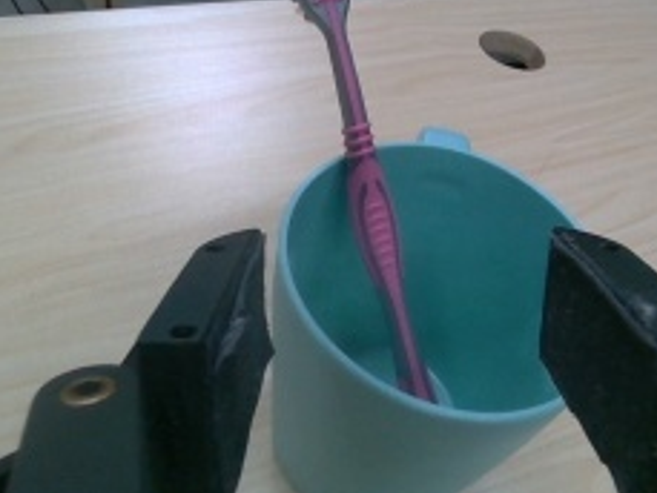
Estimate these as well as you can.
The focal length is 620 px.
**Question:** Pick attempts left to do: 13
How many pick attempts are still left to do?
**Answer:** There are 13 pick attempts left.

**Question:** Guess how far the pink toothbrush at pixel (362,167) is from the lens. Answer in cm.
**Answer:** 16.9 cm

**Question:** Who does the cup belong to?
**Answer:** Can't tell from the photo

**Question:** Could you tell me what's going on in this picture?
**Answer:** A pink and grey toothbrush stands in a light blue cup on a pale wood-grain surface, with two dark gripper fingers on either side of the cup.

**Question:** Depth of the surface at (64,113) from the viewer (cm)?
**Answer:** 31.1 cm

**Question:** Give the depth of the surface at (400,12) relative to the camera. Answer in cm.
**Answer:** 43.9 cm

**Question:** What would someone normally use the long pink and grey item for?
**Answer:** Brushing teeth

